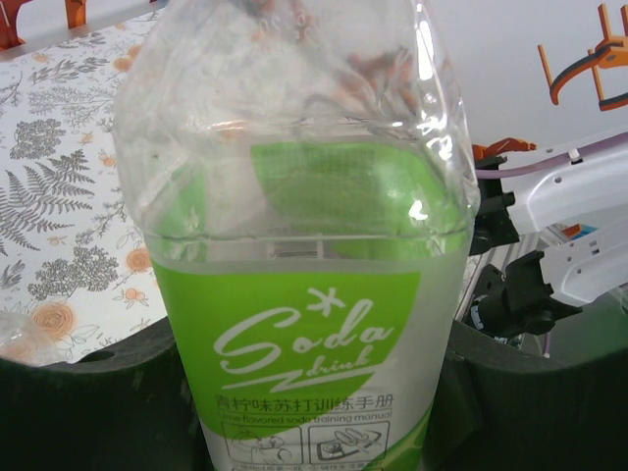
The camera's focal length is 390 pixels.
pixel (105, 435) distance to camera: 5.4 cm
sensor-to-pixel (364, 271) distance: 6.1 cm
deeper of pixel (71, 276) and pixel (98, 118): pixel (98, 118)
